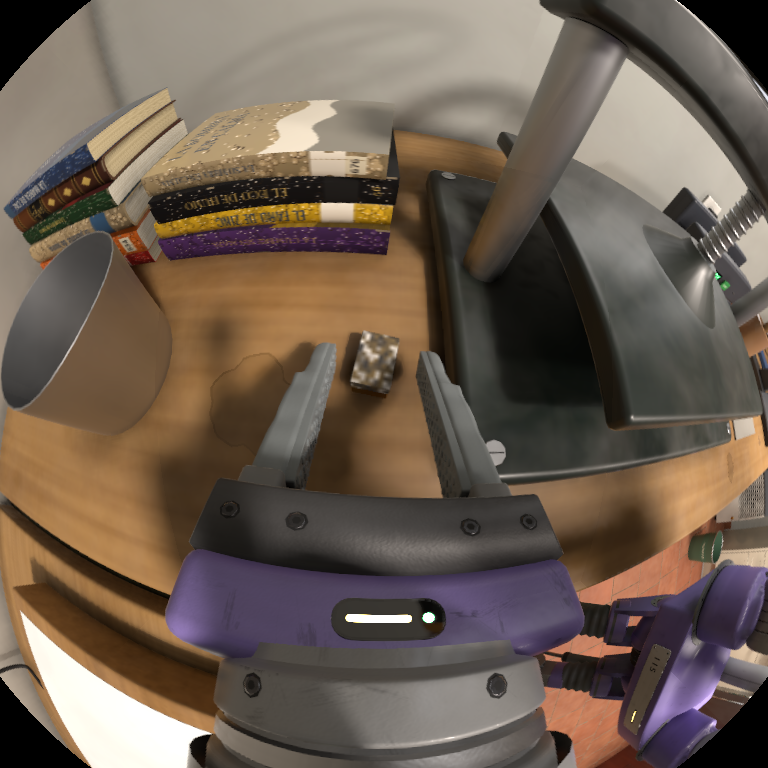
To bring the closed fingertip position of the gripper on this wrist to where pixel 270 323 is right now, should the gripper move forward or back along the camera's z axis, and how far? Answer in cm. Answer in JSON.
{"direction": "forward", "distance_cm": 3.7}

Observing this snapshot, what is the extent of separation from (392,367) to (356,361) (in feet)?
0.07

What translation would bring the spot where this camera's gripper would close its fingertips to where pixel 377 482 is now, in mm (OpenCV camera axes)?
(0, 75, 7)

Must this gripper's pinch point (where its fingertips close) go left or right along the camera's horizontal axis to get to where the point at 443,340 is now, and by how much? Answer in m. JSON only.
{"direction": "right", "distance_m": 0.049}

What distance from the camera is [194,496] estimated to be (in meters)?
0.16

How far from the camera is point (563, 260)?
139 mm

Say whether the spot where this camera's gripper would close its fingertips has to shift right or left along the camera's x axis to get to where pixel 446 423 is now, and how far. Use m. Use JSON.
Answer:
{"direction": "right", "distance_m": 0.027}

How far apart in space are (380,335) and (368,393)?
0.04 metres

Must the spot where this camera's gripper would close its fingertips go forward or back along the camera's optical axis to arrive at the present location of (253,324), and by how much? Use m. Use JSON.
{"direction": "forward", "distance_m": 0.036}

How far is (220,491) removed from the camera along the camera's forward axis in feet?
0.18

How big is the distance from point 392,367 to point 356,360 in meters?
0.02

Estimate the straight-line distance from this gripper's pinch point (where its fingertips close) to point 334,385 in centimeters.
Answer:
4.2

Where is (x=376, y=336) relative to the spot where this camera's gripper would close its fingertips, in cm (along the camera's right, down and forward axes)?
(-0.1, -1.7, 1.8)

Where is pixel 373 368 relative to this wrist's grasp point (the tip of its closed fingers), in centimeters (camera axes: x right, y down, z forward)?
(-0.2, 0.4, 1.1)

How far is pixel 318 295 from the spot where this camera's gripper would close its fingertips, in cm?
8.8

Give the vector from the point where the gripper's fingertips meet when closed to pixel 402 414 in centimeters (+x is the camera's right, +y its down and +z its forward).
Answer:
(1.6, 3.4, 2.4)

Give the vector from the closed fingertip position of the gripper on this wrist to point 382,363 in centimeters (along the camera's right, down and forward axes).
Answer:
(0.3, 0.1, 1.2)

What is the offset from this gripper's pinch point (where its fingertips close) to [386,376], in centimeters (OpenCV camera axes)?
(0.6, 0.9, 1.0)

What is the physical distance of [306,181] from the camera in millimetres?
168

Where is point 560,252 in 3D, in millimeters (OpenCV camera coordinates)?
(106, -79, 141)
